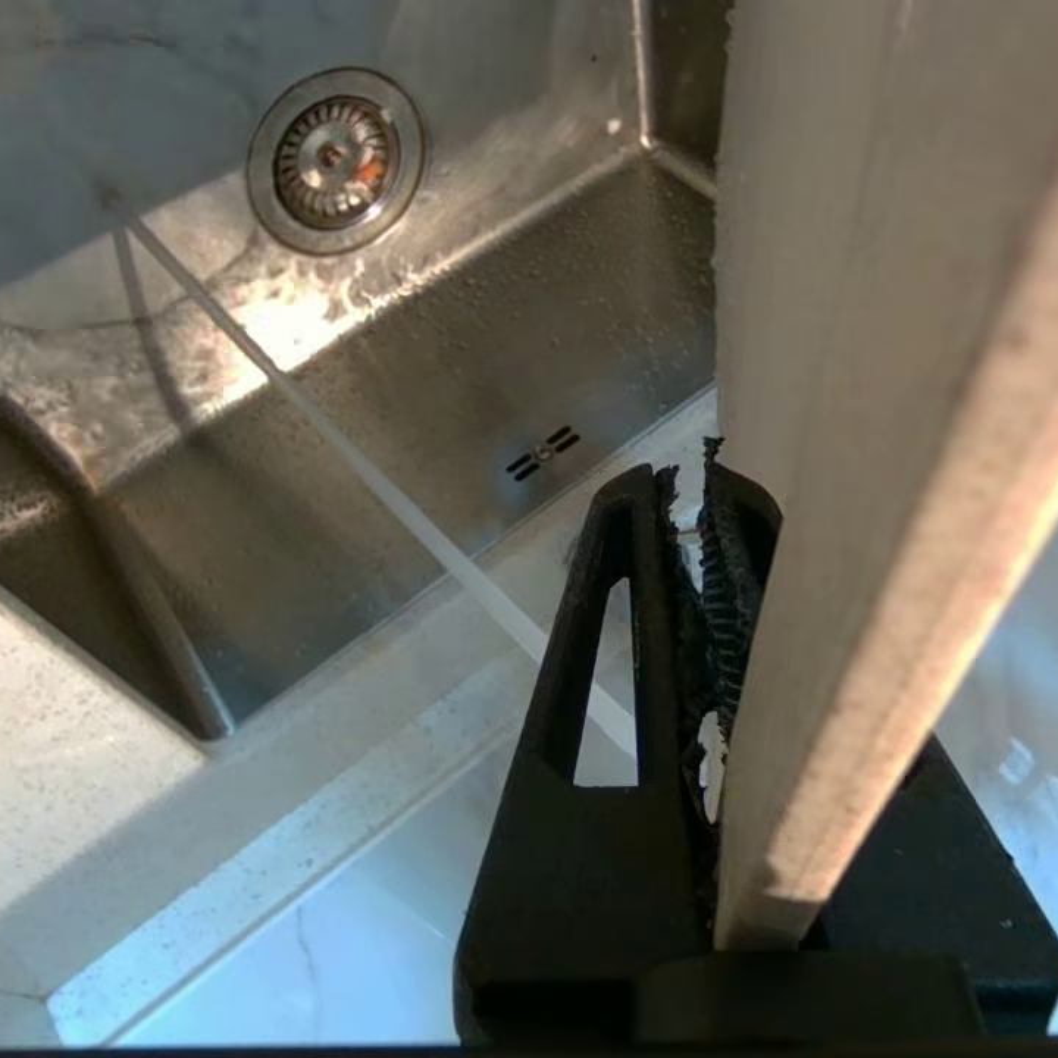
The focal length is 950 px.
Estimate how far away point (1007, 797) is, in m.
0.551
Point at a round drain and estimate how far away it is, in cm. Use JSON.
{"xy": [335, 159], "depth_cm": 56.1}
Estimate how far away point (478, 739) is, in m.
0.594
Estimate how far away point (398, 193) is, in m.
0.606
